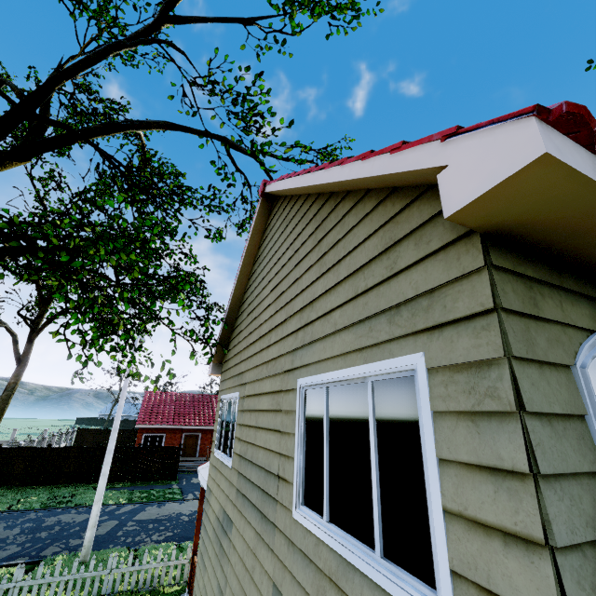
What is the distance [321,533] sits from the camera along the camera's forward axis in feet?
8.49

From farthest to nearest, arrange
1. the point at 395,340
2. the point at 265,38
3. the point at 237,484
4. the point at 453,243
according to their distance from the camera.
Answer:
the point at 265,38
the point at 237,484
the point at 395,340
the point at 453,243

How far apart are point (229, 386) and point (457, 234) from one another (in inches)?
253

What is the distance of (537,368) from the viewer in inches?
59.4

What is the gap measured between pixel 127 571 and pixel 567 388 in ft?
41.0

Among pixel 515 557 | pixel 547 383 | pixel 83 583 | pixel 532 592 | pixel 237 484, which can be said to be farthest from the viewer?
pixel 83 583

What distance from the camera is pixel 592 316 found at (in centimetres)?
191

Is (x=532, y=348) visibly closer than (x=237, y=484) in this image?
Yes

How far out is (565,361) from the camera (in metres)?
1.60

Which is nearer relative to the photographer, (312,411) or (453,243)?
(453,243)

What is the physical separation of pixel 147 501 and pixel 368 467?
22.1m

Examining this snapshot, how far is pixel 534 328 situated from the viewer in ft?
5.26

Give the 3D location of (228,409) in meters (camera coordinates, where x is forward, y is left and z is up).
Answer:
(7.07, 1.65, -2.64)

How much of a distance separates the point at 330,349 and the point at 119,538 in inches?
643

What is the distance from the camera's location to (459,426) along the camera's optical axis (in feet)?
5.29

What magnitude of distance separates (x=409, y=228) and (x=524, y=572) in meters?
1.94

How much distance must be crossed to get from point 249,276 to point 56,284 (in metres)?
3.94

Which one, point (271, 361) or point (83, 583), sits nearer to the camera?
point (271, 361)

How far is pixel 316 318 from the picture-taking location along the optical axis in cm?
346

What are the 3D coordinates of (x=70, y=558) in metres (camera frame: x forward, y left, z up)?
(11.13, 8.51, -9.72)

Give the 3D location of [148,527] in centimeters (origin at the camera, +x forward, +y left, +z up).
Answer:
(1439, 722, -1109)

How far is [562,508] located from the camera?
1255 millimetres

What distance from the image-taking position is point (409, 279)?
217cm
